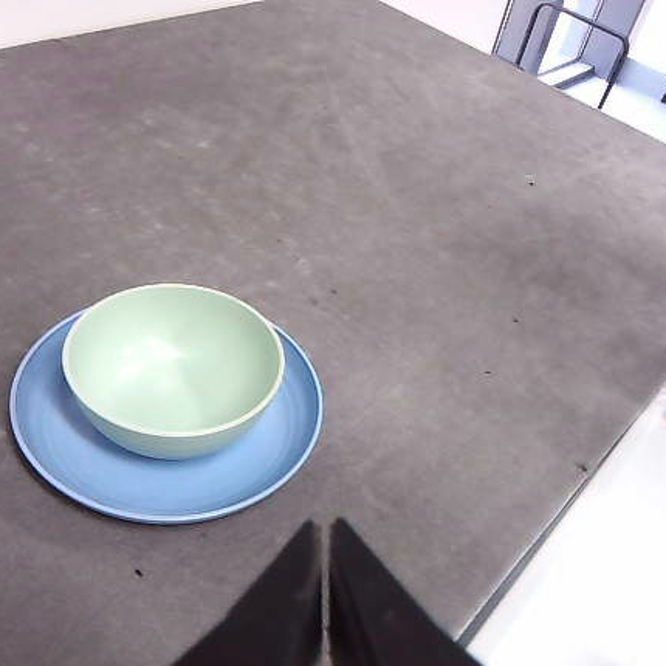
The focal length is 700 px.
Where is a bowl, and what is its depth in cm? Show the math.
Location: (171, 364)
Endpoints: (86, 310), (254, 422)
Apparent size = √((254 − 86)² + (422 − 310)²) = 202 px
Actual size ≈ 13.8 cm
Distance from the camera = focal length × actual size / apparent size = 700 × 13.8 / 202 = 47.8 cm
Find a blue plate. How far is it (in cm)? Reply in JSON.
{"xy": [130, 487], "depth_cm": 43.9}
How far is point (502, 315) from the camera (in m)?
0.636
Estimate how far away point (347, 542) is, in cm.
11.1
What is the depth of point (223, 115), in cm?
80.5
